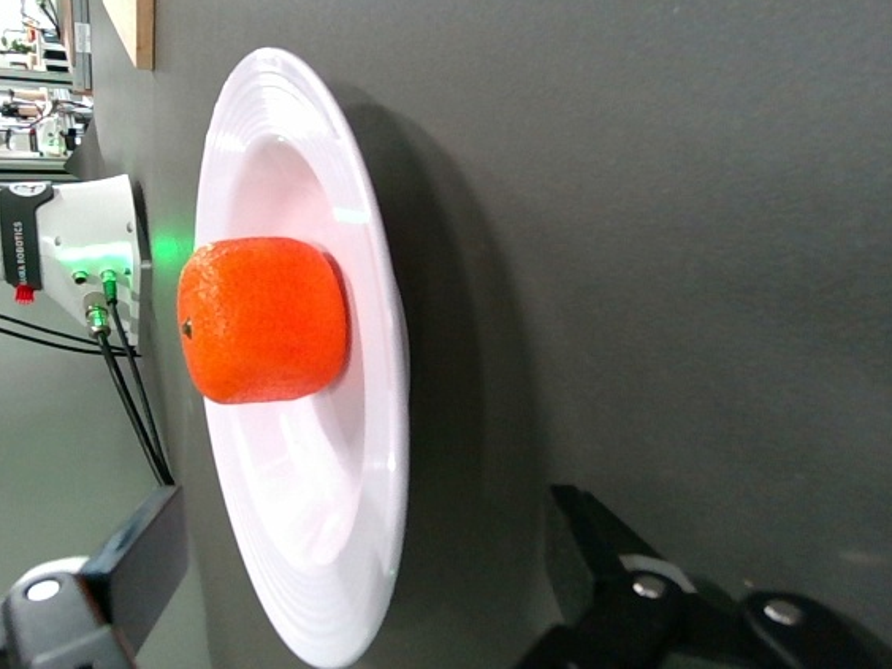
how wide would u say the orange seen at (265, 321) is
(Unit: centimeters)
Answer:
It measures about 6 cm.
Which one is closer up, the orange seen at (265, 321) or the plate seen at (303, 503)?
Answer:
Should be the orange.
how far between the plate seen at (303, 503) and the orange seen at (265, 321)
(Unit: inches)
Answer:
roughly 3 in
